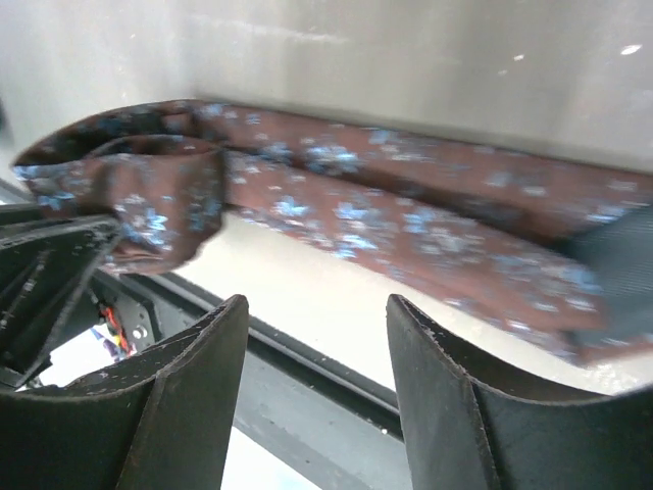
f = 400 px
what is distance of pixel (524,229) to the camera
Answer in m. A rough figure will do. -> roughly 0.15 metres
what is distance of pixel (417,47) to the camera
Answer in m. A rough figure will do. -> roughly 0.15 metres
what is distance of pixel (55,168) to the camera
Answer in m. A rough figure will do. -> roughly 0.17 metres
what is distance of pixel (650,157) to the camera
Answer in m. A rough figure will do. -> roughly 0.13 metres
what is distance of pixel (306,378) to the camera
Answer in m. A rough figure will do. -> roughly 0.29 metres
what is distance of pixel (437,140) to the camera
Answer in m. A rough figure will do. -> roughly 0.16 metres
